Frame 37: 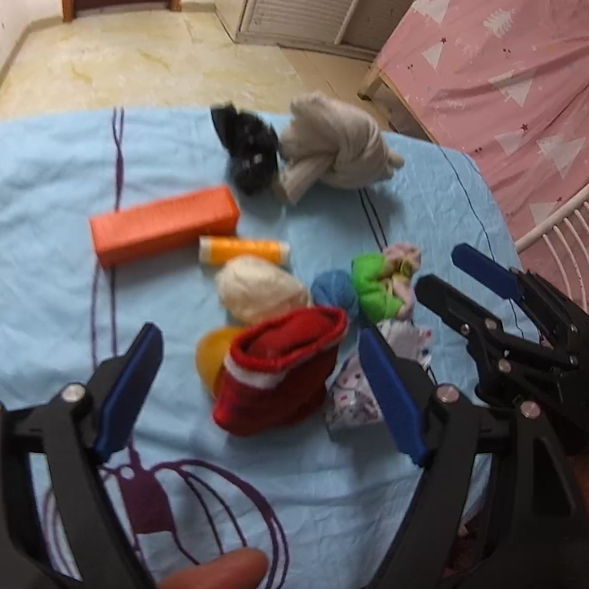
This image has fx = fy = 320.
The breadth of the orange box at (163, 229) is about 0.032 m.
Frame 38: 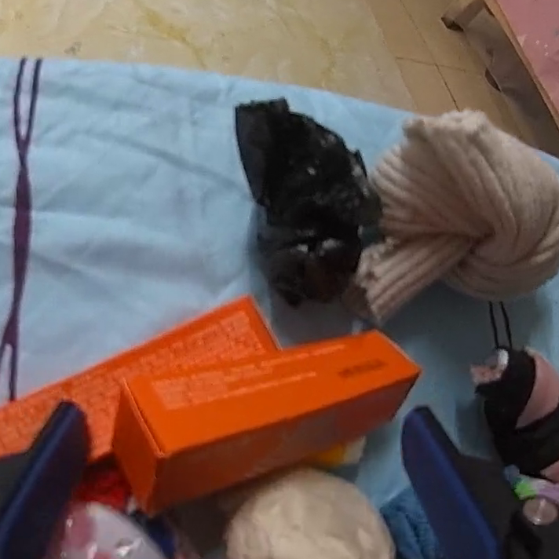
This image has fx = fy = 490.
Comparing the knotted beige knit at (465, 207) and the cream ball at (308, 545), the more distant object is the knotted beige knit.
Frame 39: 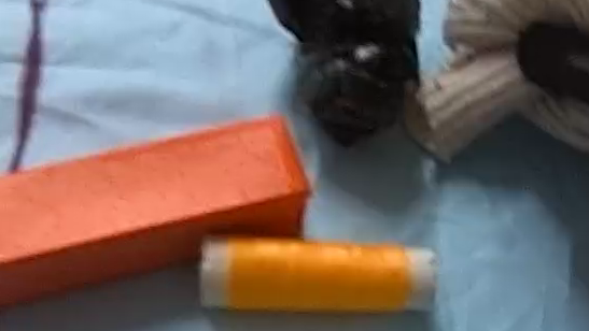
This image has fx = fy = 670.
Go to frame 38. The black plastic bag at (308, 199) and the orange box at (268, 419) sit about 0.068 m from each other.
